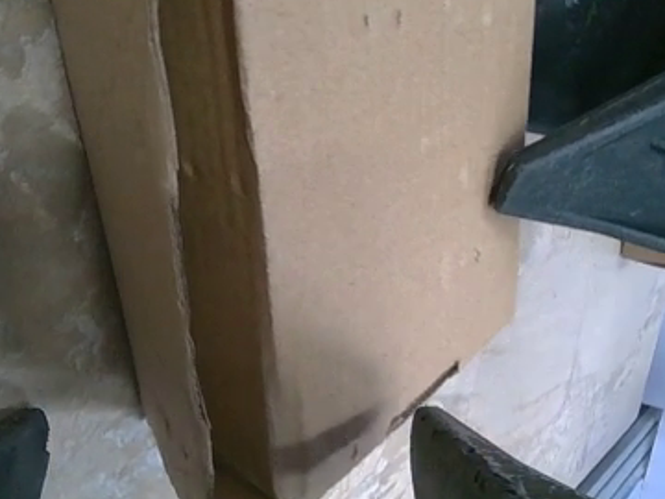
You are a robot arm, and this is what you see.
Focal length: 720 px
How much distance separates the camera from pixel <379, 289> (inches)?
Estimated at 6 in.
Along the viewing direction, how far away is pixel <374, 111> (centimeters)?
13 cm, roughly.
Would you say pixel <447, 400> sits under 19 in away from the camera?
yes
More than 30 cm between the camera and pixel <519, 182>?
no
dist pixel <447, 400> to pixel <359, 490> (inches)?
I get 3 in.
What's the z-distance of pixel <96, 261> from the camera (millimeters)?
That's 151 mm.
